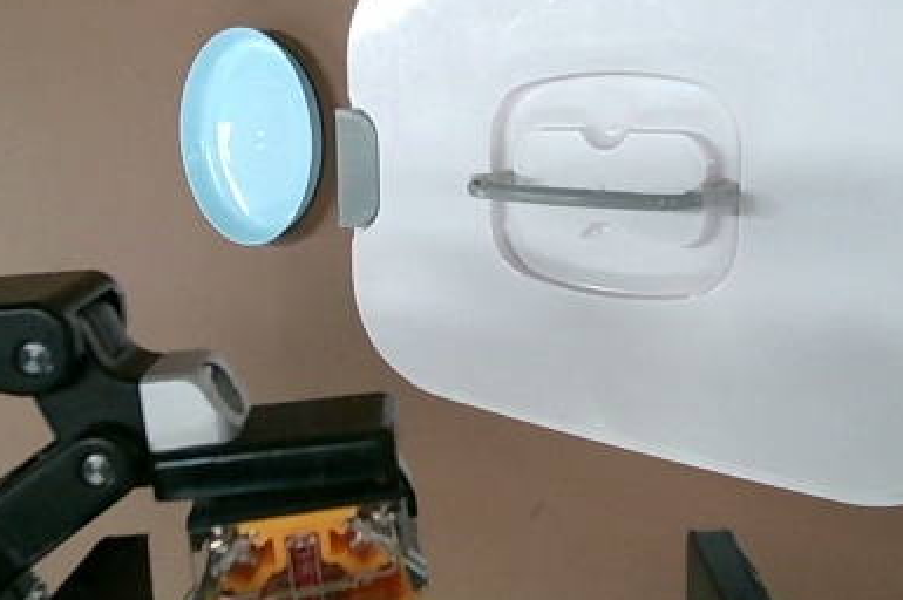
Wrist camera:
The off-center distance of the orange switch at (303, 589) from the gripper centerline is 0.017 metres left.
